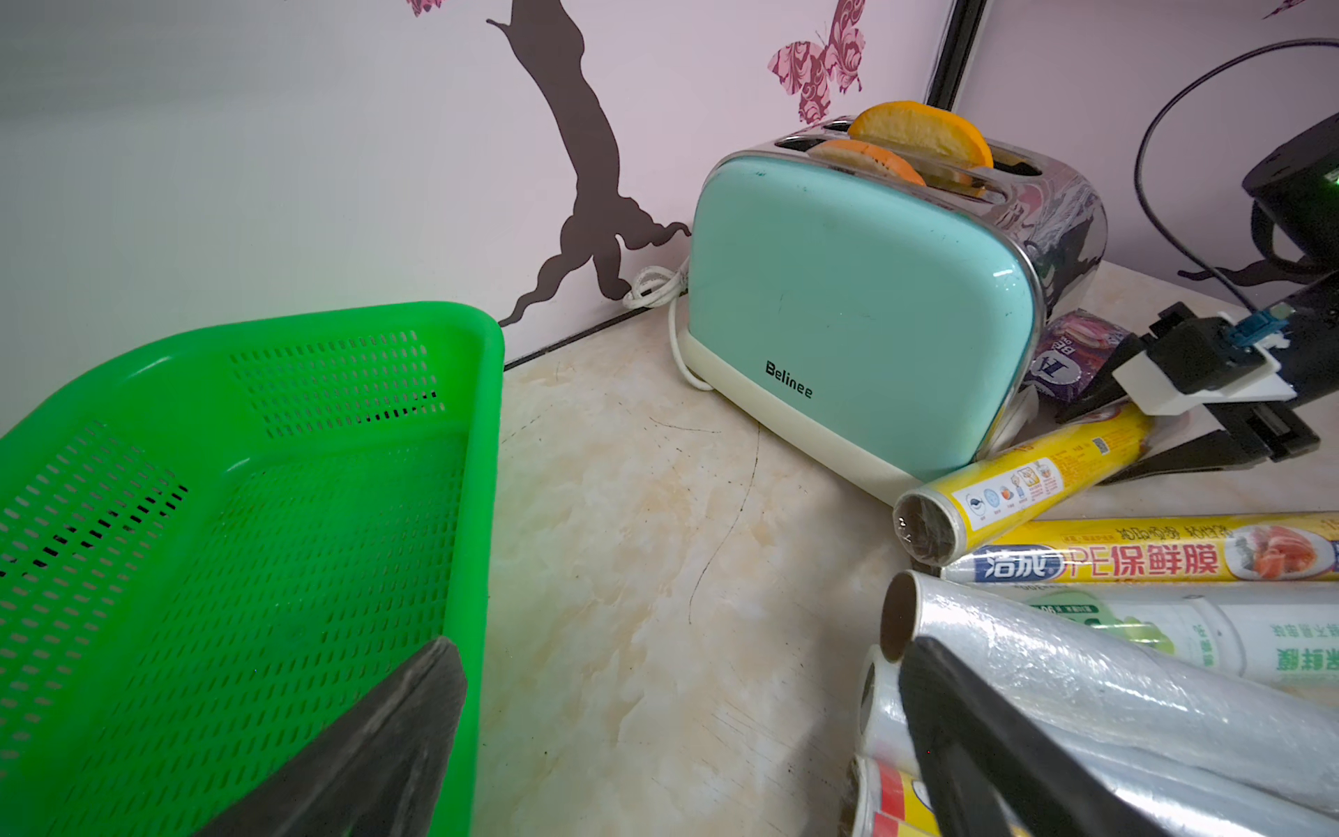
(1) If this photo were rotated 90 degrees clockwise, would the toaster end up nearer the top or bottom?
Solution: bottom
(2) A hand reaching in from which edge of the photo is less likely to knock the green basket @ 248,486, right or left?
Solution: right
